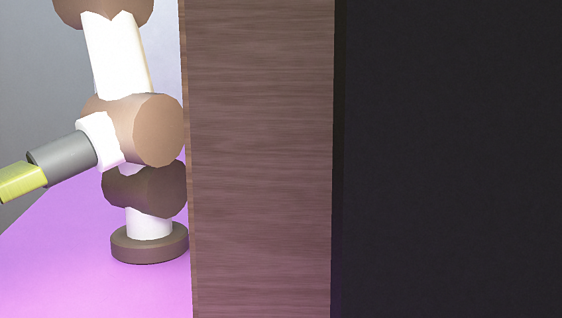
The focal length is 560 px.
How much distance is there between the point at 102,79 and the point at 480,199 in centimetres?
59.5

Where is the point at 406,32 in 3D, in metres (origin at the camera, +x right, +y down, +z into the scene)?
(0.080, -0.081, 0.359)

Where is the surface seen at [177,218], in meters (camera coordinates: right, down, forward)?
(-0.216, 0.124, 1.174)

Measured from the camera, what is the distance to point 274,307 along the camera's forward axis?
1.846ft

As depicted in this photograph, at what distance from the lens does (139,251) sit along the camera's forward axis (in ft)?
3.071

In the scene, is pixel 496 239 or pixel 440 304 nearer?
pixel 496 239

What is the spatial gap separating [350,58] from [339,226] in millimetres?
121

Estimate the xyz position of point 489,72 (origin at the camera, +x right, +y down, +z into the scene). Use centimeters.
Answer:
(12.7, -5.3, 34.2)

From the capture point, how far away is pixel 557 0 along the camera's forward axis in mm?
317

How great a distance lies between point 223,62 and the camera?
0.508 m

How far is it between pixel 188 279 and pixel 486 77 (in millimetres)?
657

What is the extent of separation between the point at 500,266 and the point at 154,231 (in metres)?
0.701

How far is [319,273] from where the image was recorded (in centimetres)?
55.2

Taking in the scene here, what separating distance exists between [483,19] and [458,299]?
18.4 cm

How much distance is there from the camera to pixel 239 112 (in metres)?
0.518

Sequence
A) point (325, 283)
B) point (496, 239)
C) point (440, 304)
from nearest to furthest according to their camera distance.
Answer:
point (496, 239)
point (440, 304)
point (325, 283)

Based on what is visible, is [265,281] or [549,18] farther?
[265,281]

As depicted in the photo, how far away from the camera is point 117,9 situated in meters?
0.814

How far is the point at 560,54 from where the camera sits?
322 millimetres

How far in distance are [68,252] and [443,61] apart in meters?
0.838

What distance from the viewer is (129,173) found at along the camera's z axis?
93.1 centimetres

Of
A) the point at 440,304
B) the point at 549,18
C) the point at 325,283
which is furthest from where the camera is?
the point at 325,283
